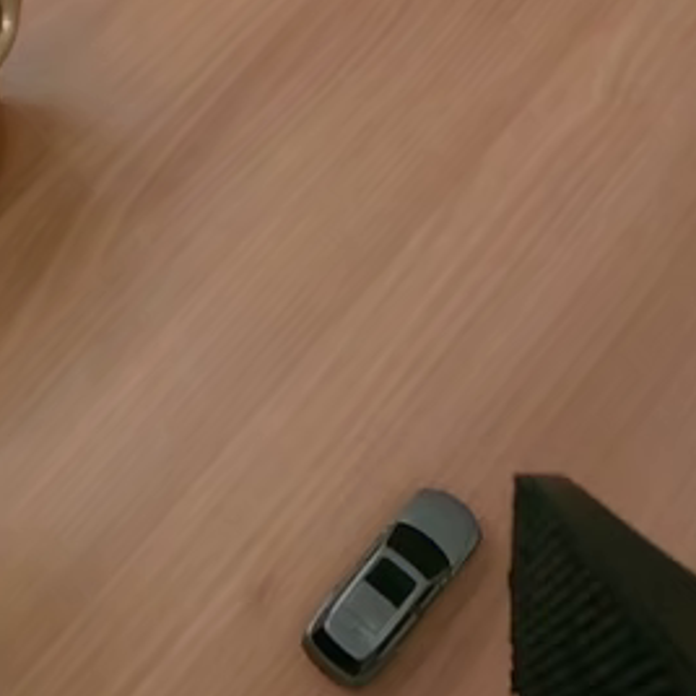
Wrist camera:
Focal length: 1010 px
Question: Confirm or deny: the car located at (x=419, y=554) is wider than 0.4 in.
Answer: Yes.

